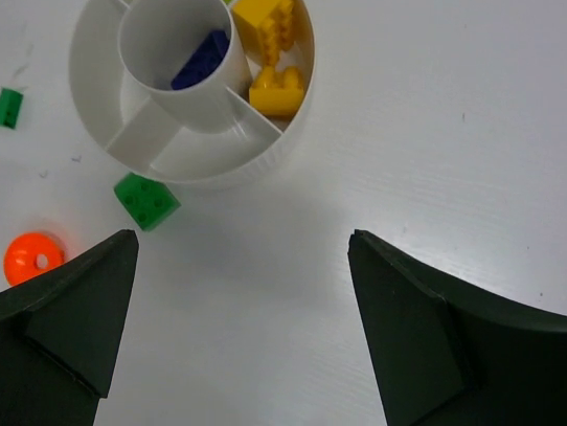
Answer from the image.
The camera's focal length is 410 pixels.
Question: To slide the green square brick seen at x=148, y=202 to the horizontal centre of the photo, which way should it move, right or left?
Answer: right

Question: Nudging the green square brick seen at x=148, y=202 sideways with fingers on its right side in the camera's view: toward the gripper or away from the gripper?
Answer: away from the gripper

